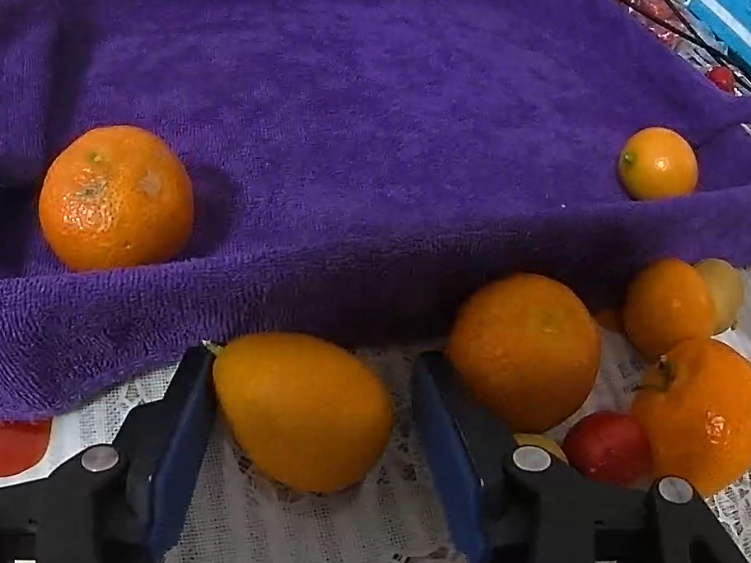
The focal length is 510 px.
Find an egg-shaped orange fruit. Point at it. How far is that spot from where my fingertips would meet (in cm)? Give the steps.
Where the fingertips would meet: pixel (312, 366), depth ≈ 13.1 cm
Egg-shaped orange fruit: pixel (304, 410), depth ≈ 9.6 cm
Ahead = object depth − fingertip depth = 9.6 − 13.1 = -3.5 cm
Right of the fingertips ≈ -0.2 cm
Down from the fingertips ≈ 0.0 cm
Distance = √(ahead² + right² + down²) = √((-3.5)² + (-0.2)² + 0.0²) = 3.5 cm
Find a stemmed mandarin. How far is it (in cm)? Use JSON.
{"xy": [703, 414], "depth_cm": 8.9}
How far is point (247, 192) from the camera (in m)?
0.160
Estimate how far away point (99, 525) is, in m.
0.061
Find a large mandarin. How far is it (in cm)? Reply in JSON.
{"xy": [114, 198], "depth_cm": 11.4}
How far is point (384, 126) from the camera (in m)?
0.187
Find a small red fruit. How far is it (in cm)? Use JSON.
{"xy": [608, 447], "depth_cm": 9.8}
